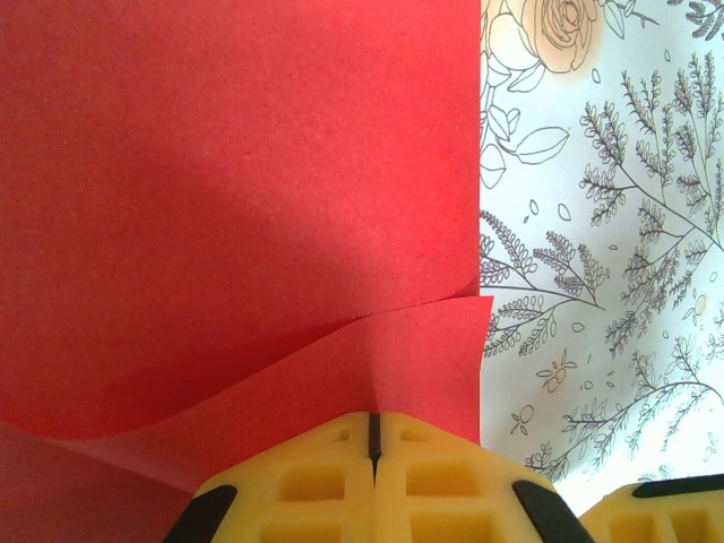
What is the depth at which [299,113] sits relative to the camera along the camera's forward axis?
0.074 meters

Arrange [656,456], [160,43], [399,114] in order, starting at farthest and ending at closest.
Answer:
1. [656,456]
2. [399,114]
3. [160,43]

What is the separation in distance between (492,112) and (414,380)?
63 mm

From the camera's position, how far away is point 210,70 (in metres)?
0.066

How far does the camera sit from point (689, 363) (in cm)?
18.4

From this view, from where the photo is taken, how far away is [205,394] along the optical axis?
0.243ft

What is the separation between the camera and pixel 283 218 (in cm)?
7.6

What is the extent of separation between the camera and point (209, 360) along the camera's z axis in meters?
0.074

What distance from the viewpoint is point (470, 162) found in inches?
3.84

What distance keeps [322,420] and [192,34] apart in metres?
0.070

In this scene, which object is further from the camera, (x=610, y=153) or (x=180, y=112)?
(x=610, y=153)

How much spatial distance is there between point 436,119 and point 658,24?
91 mm

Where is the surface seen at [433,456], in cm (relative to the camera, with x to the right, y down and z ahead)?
(1.1, 3.0, 7.0)

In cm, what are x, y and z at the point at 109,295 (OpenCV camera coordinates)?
(-3.8, 0.3, 6.4)

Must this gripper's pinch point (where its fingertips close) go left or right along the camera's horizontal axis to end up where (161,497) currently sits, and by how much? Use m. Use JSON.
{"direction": "left", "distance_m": 0.036}

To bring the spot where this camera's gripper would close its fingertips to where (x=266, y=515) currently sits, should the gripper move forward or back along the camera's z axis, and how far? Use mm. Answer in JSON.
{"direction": "back", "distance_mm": 37}

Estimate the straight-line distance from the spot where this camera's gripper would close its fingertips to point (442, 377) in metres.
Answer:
0.021

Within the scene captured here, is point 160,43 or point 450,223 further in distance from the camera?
point 450,223

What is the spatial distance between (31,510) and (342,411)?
0.169 feet

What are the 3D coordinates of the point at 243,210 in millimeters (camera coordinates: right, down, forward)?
(-20, -10, 72)

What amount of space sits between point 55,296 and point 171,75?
1.39 inches

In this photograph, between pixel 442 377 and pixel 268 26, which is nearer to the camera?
pixel 268 26

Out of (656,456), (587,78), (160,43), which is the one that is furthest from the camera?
(656,456)

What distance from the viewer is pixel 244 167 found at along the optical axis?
71 millimetres

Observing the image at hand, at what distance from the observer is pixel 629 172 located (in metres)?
0.133

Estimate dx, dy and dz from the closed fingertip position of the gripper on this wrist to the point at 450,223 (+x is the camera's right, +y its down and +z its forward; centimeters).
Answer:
(1.7, -4.5, 0.4)

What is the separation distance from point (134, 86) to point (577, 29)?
10.4cm
